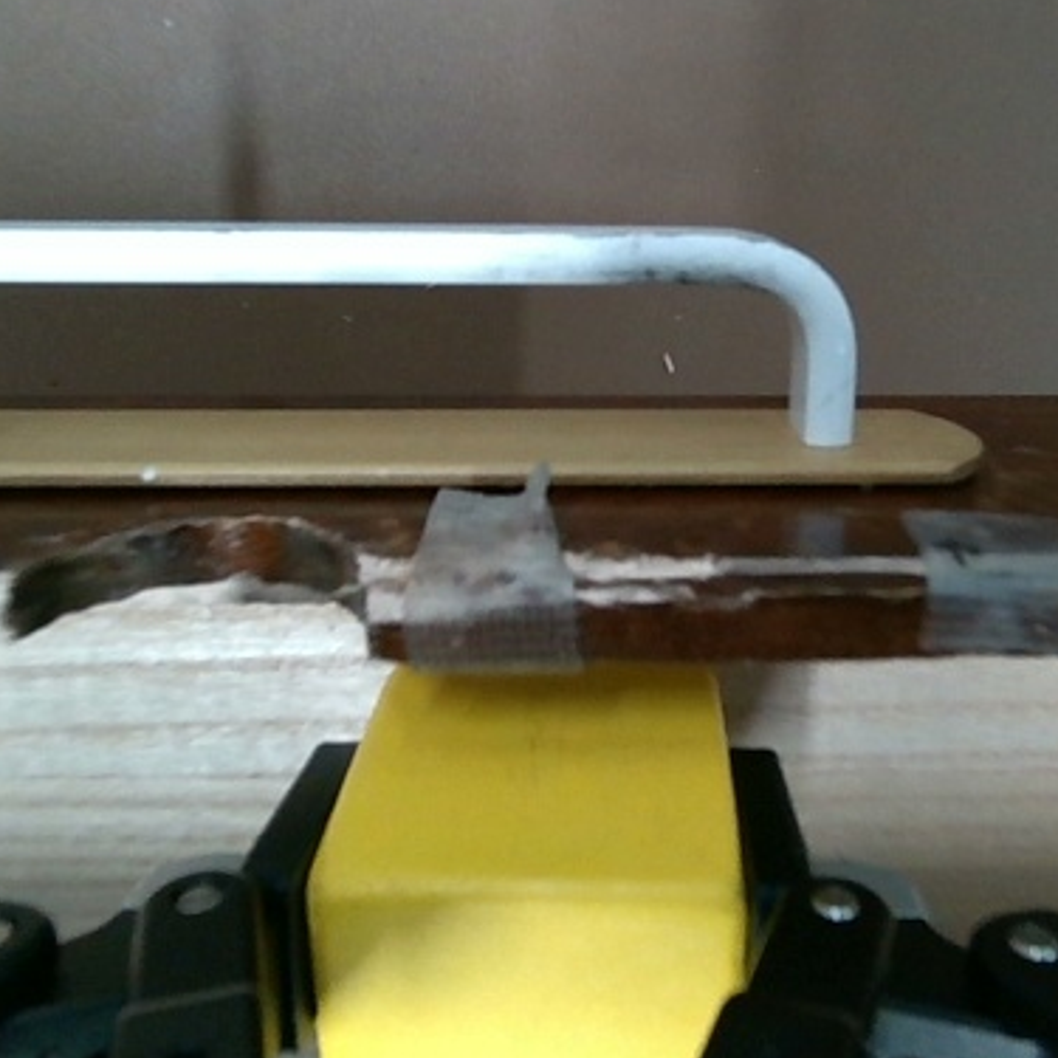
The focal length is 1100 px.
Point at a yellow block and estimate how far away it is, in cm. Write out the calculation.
Pixel: (526, 878)
Edge pixels: (311, 874), (740, 874)
Apparent span = 740 - 311 = 429 px
Real span ≈ 4.5 cm
Distance from the camera = focal length × real span / apparent span = 1100 × 4.5 / 429 = 11.5 cm
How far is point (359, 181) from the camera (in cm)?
29.4
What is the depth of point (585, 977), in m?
0.114
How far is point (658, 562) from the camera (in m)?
0.127
